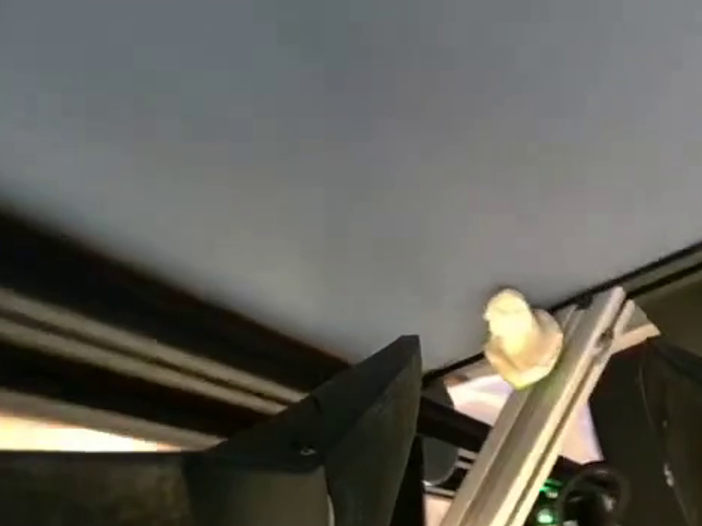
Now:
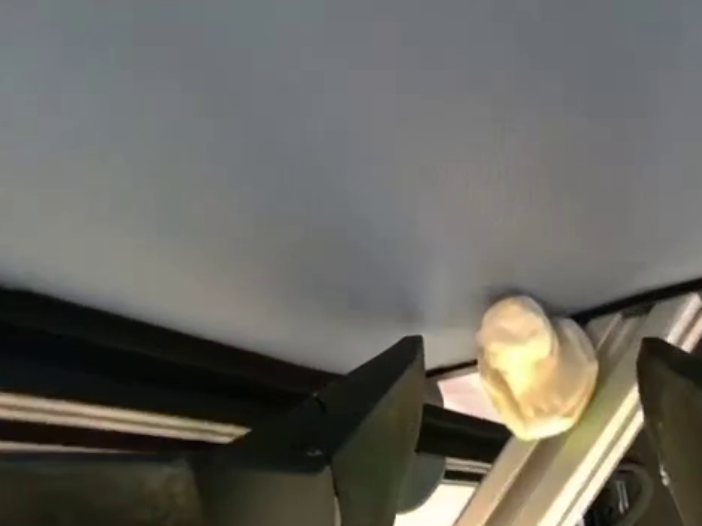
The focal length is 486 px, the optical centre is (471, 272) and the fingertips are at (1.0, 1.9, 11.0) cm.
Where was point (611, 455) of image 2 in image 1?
[577, 396]
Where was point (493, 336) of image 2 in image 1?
[493, 311]
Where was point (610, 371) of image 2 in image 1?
[570, 343]
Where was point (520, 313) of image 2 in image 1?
[510, 298]
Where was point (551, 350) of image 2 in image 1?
[532, 324]
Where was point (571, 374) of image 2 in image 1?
[546, 341]
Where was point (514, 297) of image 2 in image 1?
[506, 289]
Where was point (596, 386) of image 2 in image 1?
[562, 349]
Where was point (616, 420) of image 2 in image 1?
[578, 372]
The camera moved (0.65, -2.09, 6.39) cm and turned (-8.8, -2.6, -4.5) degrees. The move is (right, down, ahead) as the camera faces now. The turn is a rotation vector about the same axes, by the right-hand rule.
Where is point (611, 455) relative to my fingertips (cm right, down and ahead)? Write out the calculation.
Same point in image 1: (577, 396)
Lens distortion: small
With the camera's turn undone = (577, 396) rotated by (8.8, 2.6, 4.5) degrees = (590, 328)
Shift in y = 328 - 455 = -127 px
Pixels from centre = 328 - 272 = 56 px
Depth = (focal length * move down - pixels from centre * move ahead) / shift = (486 * (-2.09) - 56 * 6.39) / (-127) = (-1015.74 - 357.84) / (-127) = -1373.58 / (-127) = 10.8 cm
Right of the camera = (x - centre x) * depth / focal length = (611 - 471) * 10.8 / 486 = 3.1 cm
Down from the camera = (y - centre y) * depth / focal length = (455 - 272) * 10.8 / 486 = 4.1 cm
Offset = (right, down, depth) - fingertips = (3.1, 4.1, 10.8) - (1.0, 1.9, 11.0) = (2.1, 2.2, -0.2) cm
If I closed now, would that point be between the fingertips? no
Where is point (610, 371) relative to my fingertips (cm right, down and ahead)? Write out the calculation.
Same point in image 1: (570, 343)
Lens distortion: small
With the camera's turn undone = (570, 343) rotated by (8.8, 2.6, 4.5) degrees = (589, 277)
Shift in y = 277 - 371 = -94 px
Pixels from centre = 277 - 272 = 5 px
Depth = (focal length * move down - pixels from centre * move ahead) / shift = (486 * (-2.09) - 5 * 6.39) / (-94) = (-1015.74 - 31.95) / (-94) = -1047.69 / (-94) = 11.1 cm
Right of the camera = (x - centre x) * depth / focal length = (610 - 471) * 11.1 / 486 = 3.2 cm
Down from the camera = (y - centre y) * depth / focal length = (371 - 272) * 11.1 / 486 = 2.3 cm
Offset = (right, down, depth) - fingertips = (3.2, 2.3, 11.1) - (1.0, 1.9, 11.0) = (2.2, 0.4, 0.1) cm
If I closed now, would that point be between the fingertips? maybe
